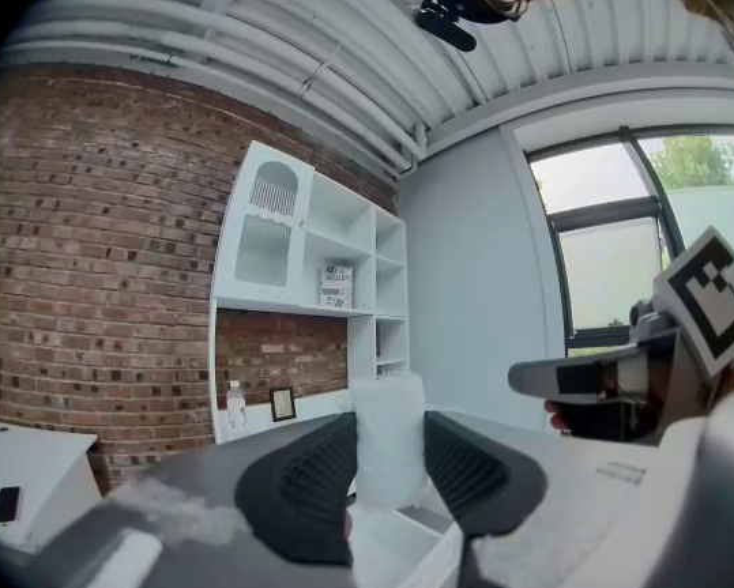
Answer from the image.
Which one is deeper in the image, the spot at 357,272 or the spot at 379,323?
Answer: spot at 379,323
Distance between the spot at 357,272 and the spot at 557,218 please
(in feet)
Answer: 4.7
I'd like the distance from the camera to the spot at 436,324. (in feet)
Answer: 4.4
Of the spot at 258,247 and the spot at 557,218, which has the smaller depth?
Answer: spot at 258,247
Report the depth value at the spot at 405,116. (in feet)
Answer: 4.7
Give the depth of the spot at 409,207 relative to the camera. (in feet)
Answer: 5.6
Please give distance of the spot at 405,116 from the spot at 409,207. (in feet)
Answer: 2.6
